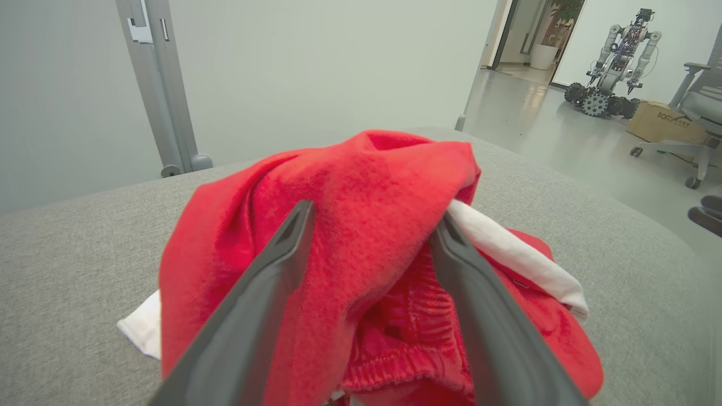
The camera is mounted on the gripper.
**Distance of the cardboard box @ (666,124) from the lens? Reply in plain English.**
Seen from the camera, the cardboard box @ (666,124) lies at a depth of 81.0 inches.

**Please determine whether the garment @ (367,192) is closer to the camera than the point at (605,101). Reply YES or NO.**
YES

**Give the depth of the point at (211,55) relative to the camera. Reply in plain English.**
The depth of the point at (211,55) is 20.4 inches.

